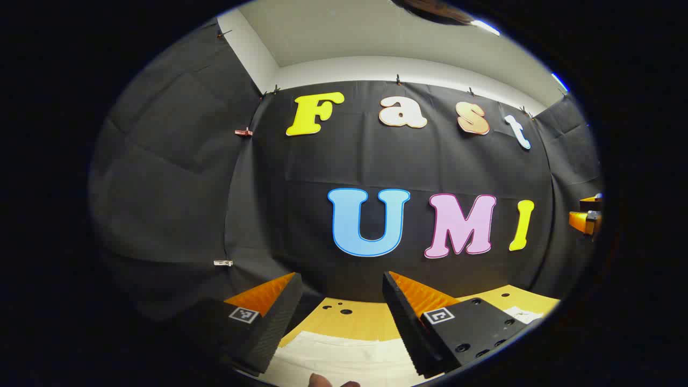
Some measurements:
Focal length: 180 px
Seen from the camera, the yellow table at 365,320 lies at a depth of 54 centimetres.
The range from the camera to the spot at 394,118 is 68 centimetres.
The spot at 274,234 is at a depth of 75 centimetres.
The camera is separated from the spot at 449,214 by 60 centimetres.
